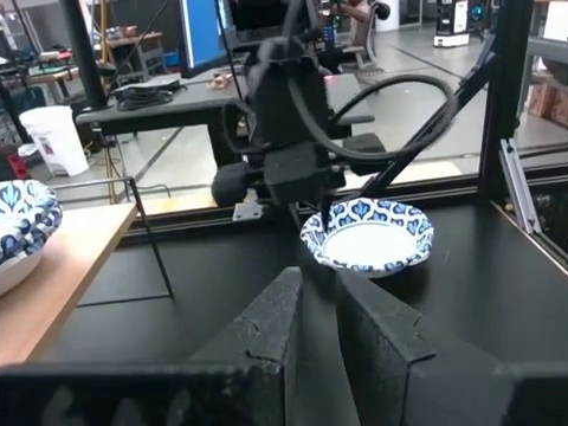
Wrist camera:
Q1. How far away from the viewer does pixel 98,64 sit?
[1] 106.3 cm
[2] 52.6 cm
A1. [1] 106.3 cm

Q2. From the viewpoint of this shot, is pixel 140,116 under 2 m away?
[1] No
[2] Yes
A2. [2] Yes

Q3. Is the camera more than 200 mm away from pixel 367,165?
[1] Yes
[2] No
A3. [1] Yes

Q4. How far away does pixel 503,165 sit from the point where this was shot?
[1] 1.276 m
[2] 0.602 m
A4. [2] 0.602 m

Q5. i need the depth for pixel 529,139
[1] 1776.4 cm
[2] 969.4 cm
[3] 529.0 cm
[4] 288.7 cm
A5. [4] 288.7 cm

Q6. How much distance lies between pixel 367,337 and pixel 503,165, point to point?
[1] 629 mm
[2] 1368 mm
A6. [1] 629 mm

